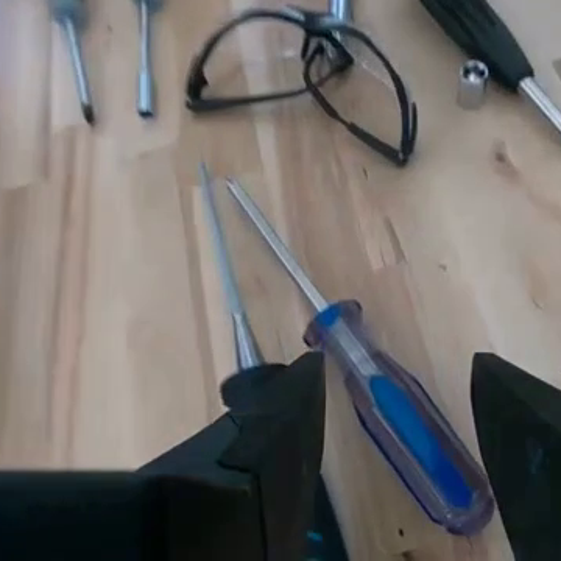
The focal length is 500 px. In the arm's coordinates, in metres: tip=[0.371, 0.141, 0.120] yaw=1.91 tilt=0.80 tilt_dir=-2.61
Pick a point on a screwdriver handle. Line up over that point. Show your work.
Screwdriver handle: pixel (401, 418)
Spot straight below the gripper: (427, 431)
Gap right in the picture ≈ -0.010 m
Gap up in the picture ≈ 0.006 m
Picture right, in the arm's axes = (cos(yaw), sin(yaw)) = (cos(1.91), sin(1.91)) = (-0.333, 0.943)
Picture up, in the arm's axes = (-sin(yaw), cos(yaw)) = (-0.943, -0.333)
Move = gap right × picture right + gap up × picture up = -0.010 × (-0.333, 0.943) + 0.006 × (-0.943, -0.333) = (-0.002, -0.011) m
Target = tip + move = (0.371, 0.141) + (-0.002, -0.011) = (0.369, 0.130) m
Distance to move = √((-0.002)² + (-0.011)²) = 0.011 m
Lined up before moving (within 0.02 m)? 0.011 < 0.02, so yes
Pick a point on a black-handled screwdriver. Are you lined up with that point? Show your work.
Black-handled screwdriver: pixel (469, 22)
Spot straight below the gripper: (427, 431)
Gap right in the picture ≈ 0.036 m
Gap up in the picture ≈ 0.226 m
Picture right, in the arm's axes = (cos(yaw), sin(yaw)) = (cos(1.91), sin(1.91)) = (-0.333, 0.943)
Picture up, in the arm's axes = (-sin(yaw), cos(yaw)) = (-0.943, -0.333)
Move = gap right × picture right + gap up × picture up = 0.036 × (-0.333, 0.943) + 0.226 × (-0.943, -0.333) = (-0.225, -0.041) m
Target = tip + move = (0.371, 0.141) + (-0.225, -0.041) = (0.146, 0.100) m
Distance to move = √((-0.225)² + (-0.041)²) = 0.229 m
Lined up (within 0.02 m)? 0.229 ≥ 0.02, so no
